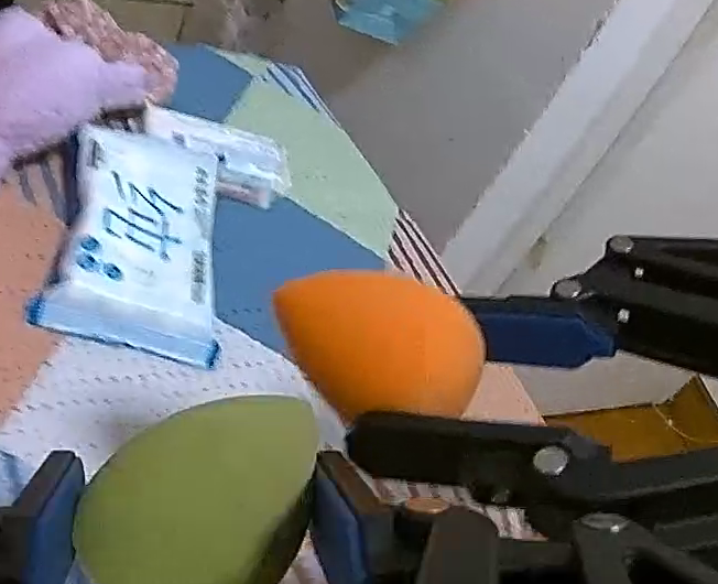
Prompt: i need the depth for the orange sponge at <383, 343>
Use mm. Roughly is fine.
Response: Approximately 190 mm

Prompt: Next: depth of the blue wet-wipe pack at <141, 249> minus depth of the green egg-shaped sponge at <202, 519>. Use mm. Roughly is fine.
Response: Approximately 228 mm

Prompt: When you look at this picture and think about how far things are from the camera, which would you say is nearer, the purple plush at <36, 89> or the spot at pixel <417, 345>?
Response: The spot at pixel <417, 345>

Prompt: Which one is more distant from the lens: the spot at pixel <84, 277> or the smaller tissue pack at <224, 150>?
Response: The smaller tissue pack at <224, 150>

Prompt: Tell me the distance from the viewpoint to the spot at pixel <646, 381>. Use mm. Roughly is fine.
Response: Approximately 1668 mm

